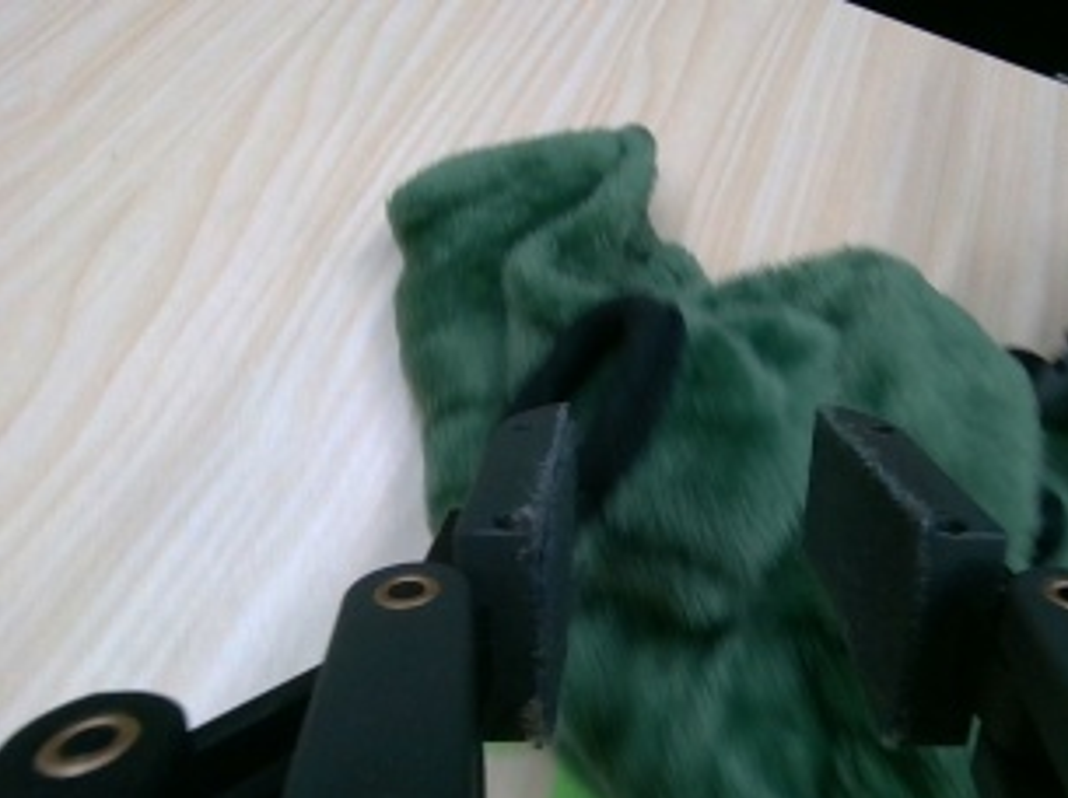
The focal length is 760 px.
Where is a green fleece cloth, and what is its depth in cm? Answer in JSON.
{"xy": [716, 729], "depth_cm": 14.5}
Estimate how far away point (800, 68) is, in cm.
29.0
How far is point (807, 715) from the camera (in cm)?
14.8
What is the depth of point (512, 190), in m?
0.213
